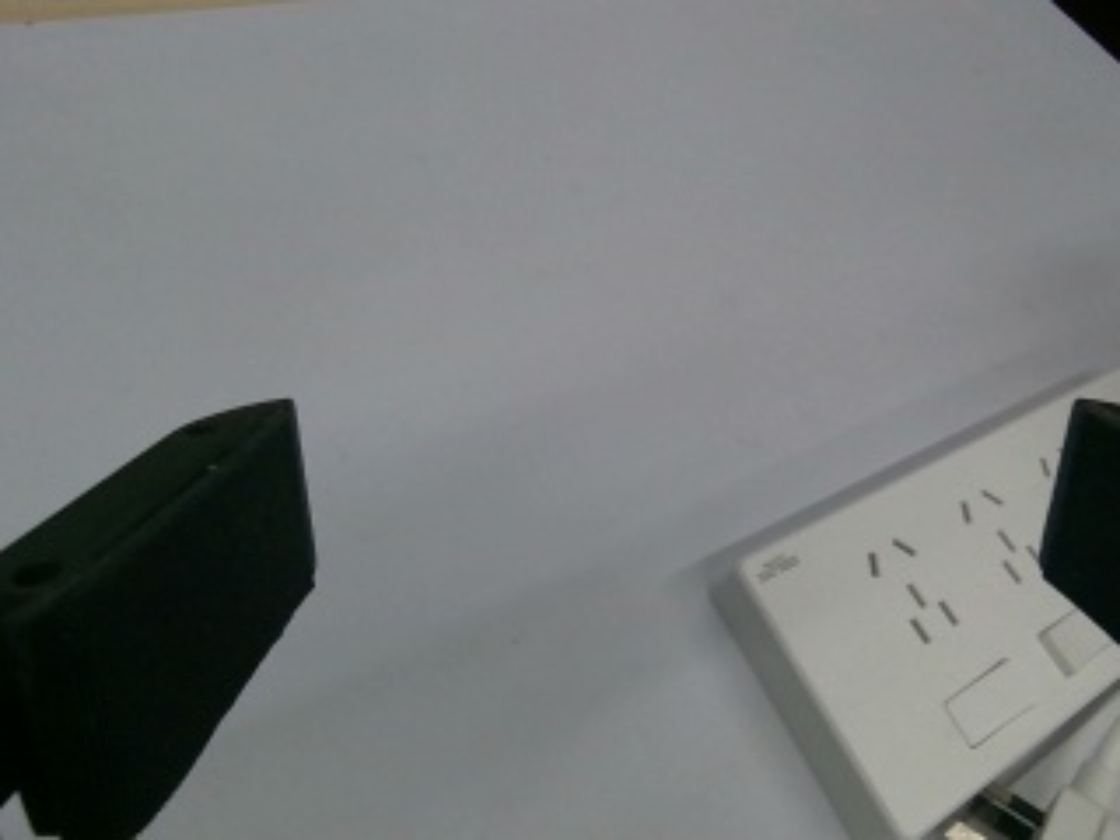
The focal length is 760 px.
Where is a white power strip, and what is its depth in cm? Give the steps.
Location: (929, 659)
Endpoints: (921, 457), (1065, 721)
Size in pixels = √((1065 − 921)² + (721 − 457)²) = 301 px
Real size ≈ 9.1 cm
Depth = focal length × real size ÷ size in pixels = 760 × 9.1 ÷ 301 = 23.0 cm
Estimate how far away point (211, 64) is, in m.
0.308
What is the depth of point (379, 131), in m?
0.313
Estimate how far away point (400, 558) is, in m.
0.228
